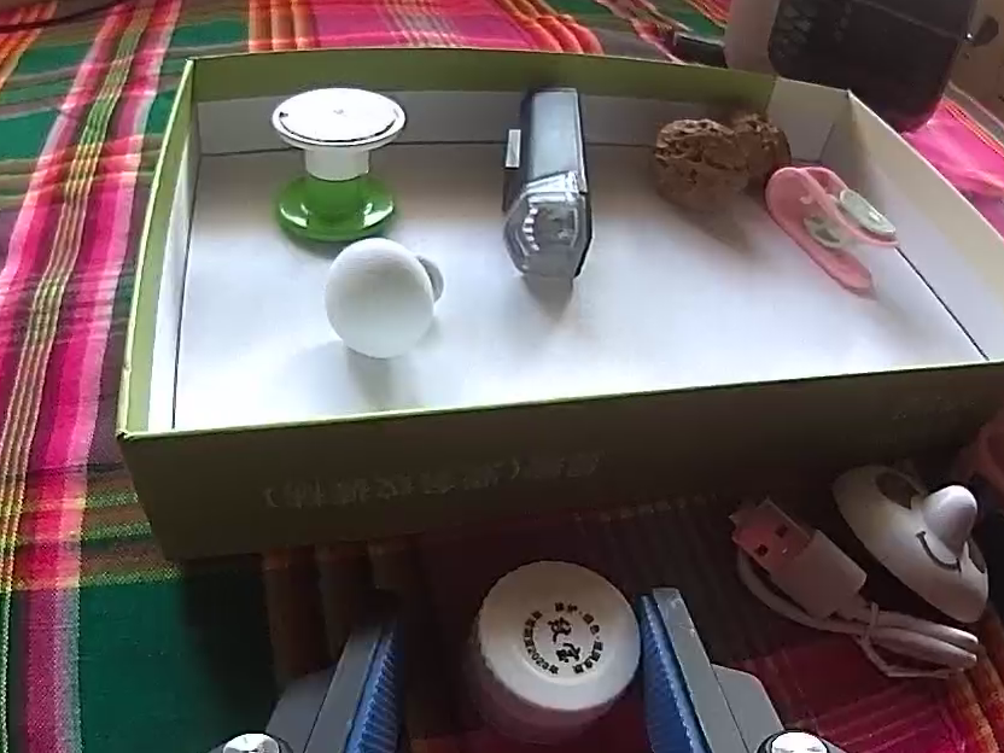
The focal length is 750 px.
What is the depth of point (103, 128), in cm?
21.5
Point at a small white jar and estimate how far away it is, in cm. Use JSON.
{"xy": [554, 651], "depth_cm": 11.0}
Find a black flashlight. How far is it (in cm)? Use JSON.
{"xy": [548, 186], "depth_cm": 17.6}
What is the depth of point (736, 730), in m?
0.083
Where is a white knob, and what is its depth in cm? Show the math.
Pixel: (383, 297)
Edges: (336, 257), (420, 340)
Size in pixels = sqrt((420 - 336)**2 + (340 - 257)**2) = 118 px
Real size ~ 2.5 cm
Distance = focal length * real size / size in pixels = 750 * 2.5 / 118 = 15.9 cm
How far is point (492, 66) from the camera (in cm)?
21.4
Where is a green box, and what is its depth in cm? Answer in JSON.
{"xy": [546, 457], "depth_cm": 12.7}
